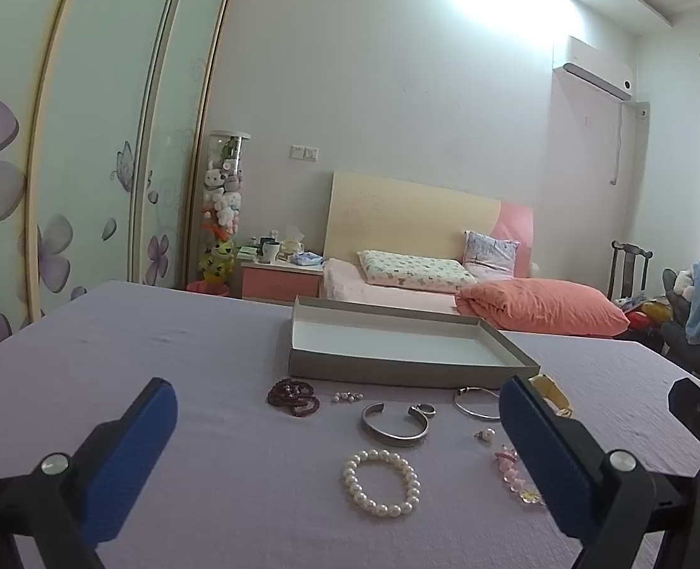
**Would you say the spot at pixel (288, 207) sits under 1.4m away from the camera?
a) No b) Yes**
a

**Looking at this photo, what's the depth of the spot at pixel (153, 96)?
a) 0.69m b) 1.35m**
b

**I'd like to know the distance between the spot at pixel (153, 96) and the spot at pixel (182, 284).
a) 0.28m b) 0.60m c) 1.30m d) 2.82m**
c

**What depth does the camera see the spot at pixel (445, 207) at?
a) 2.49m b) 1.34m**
a

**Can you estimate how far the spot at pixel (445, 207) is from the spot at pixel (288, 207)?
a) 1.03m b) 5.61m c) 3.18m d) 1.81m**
a

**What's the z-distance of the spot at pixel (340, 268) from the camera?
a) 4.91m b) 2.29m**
b

